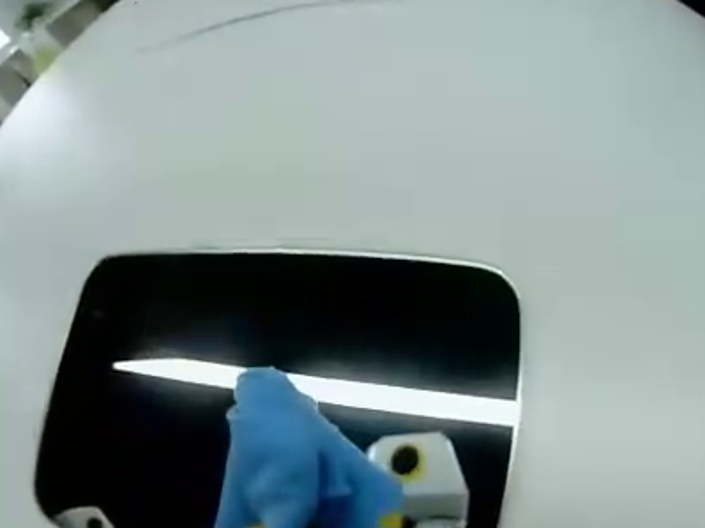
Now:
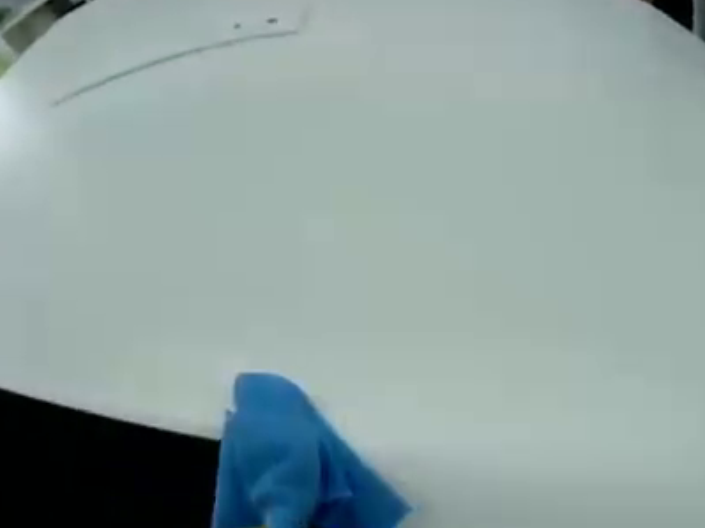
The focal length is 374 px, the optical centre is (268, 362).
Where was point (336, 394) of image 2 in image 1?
[516, 226]
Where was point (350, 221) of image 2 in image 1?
[492, 118]
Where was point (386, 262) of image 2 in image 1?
[526, 145]
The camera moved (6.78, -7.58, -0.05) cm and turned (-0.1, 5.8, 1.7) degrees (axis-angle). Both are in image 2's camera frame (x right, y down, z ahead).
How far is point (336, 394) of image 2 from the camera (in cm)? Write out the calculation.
In image 1: (516, 226)
Lens distortion: too large to triangulate
Estimated depth: about 14.1 cm
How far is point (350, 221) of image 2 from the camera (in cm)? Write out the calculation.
In image 1: (492, 118)
Lens distortion: too large to triangulate
Estimated depth: about 15.8 cm
